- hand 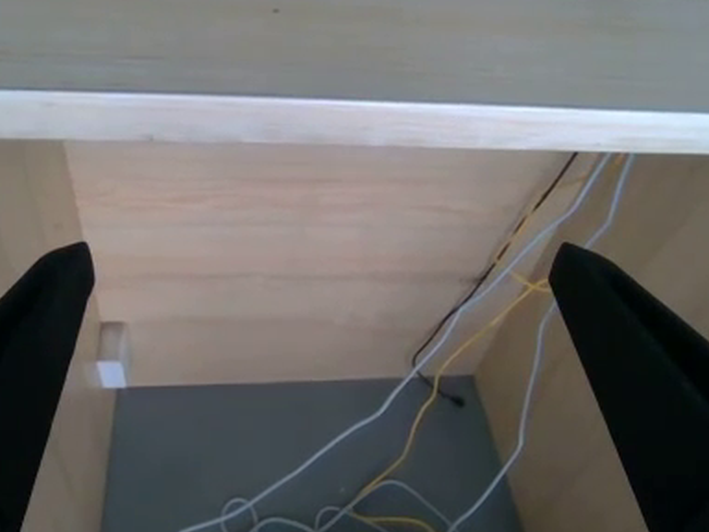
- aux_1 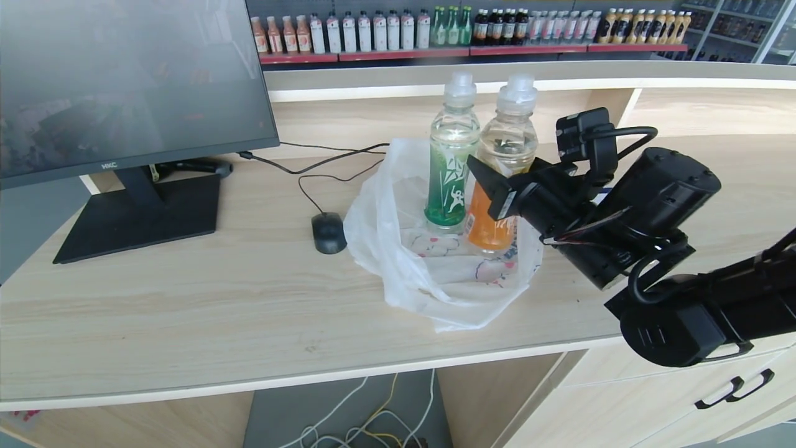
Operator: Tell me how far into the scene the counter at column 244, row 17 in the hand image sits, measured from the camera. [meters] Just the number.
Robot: 0.219
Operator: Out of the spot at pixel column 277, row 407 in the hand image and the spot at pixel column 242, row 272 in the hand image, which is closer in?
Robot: spot at pixel column 242, row 272 in the hand image
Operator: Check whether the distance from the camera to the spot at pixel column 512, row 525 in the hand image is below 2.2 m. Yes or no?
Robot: Yes.
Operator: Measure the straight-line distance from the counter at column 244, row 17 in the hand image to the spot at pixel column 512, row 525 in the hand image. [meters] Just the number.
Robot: 1.154
